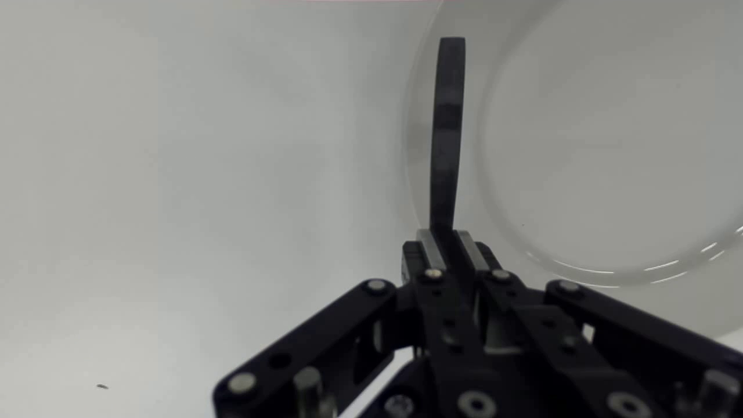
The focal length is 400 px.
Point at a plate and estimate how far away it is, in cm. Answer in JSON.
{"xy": [609, 133], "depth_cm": 21.3}
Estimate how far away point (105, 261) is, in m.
0.253
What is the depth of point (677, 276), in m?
0.228
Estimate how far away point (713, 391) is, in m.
0.085
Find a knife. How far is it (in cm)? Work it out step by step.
Location: (447, 133)
Opposite edges: (440, 236), (452, 37)
Apparent size = √((452 − 440)² + (236 − 37)²) = 199 px
Physical size ≈ 7.9 cm
Distance from the camera = focal length × physical size / apparent size = 400 × 7.9 / 199 = 15.9 cm
